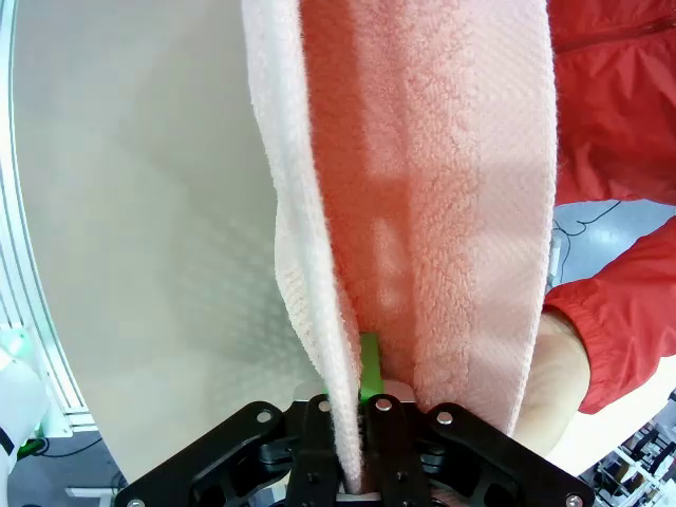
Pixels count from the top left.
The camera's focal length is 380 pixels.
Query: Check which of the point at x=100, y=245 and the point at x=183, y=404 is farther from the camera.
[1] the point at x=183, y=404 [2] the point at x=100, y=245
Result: 1
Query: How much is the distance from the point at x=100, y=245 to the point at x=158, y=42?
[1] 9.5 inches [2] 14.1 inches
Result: 1
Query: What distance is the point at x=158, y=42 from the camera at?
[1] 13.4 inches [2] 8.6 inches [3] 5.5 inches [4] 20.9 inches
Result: 1
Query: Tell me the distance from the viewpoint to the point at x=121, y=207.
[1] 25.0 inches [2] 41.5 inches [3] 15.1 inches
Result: 3
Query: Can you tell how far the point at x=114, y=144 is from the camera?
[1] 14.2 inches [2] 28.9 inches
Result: 1
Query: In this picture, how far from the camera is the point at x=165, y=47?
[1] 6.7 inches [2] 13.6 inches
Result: 2
